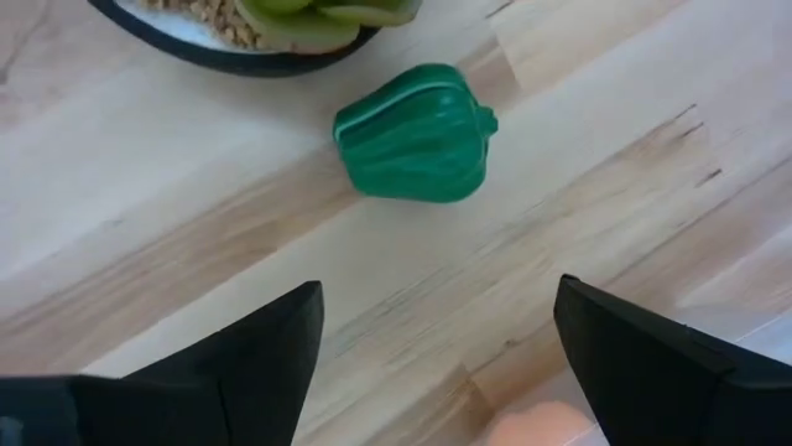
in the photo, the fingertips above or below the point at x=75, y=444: Above.
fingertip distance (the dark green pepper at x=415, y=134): 0.056m.
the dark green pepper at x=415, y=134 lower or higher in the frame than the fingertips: Higher.
